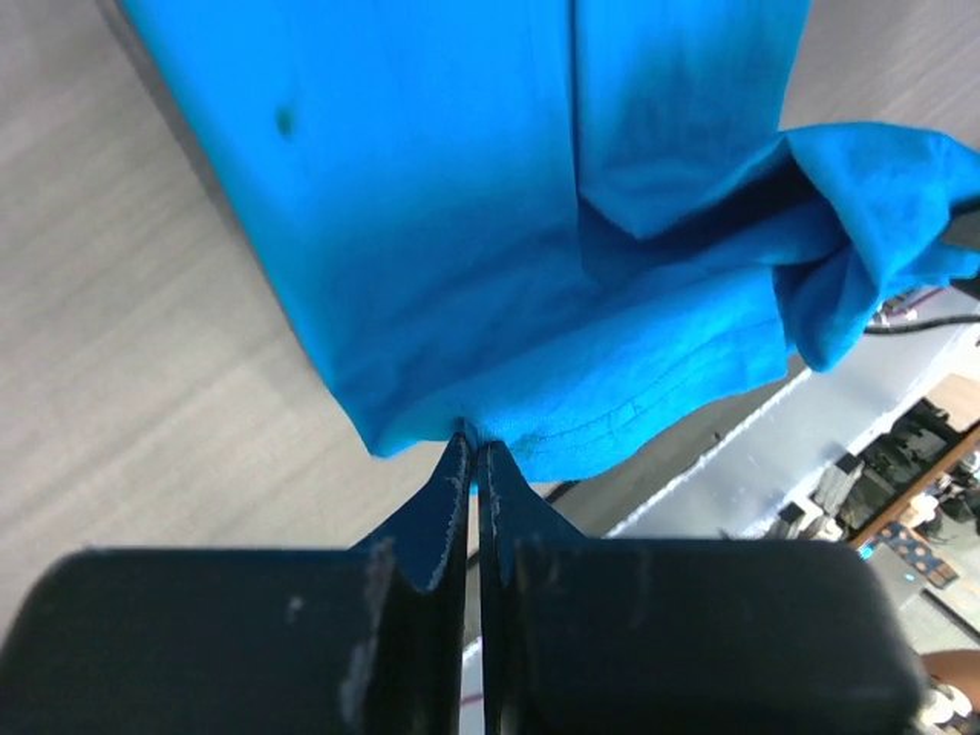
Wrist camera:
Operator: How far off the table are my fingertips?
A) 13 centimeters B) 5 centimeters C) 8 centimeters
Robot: C
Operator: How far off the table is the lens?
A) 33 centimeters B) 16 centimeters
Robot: B
